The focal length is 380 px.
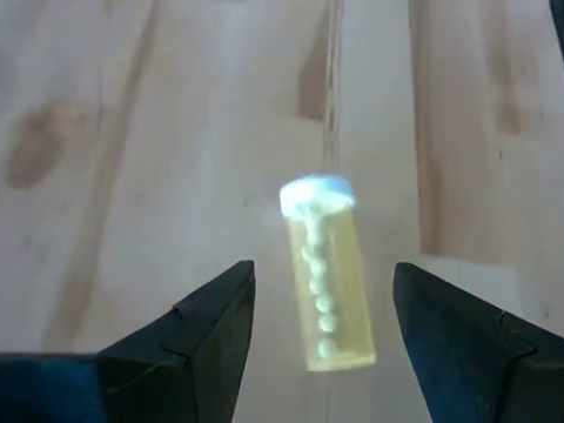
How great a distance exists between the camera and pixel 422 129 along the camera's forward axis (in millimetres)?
182

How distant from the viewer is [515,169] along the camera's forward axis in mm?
181

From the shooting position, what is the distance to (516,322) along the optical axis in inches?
2.71

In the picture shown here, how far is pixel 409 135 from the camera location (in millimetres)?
180

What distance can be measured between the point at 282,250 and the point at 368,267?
0.035 meters

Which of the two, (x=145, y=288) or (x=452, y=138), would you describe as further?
(x=452, y=138)

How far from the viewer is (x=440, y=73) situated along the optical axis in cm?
19.7

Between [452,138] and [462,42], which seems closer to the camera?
[452,138]

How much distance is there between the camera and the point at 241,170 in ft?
0.528

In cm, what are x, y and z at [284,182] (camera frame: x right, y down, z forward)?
(0.1, -1.2, 16.1)

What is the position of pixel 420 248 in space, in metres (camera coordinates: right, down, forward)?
(0.058, 0.016, 0.158)

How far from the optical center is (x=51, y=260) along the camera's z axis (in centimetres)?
13.8

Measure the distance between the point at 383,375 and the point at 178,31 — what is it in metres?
0.177

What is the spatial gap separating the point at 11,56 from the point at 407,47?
0.187 metres

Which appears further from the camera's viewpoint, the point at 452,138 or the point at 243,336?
the point at 452,138

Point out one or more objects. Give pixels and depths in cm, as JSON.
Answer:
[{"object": "yellow bottle", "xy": [329, 280], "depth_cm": 14.2}]

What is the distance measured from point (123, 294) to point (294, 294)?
0.201 feet

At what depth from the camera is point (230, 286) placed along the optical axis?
0.086m
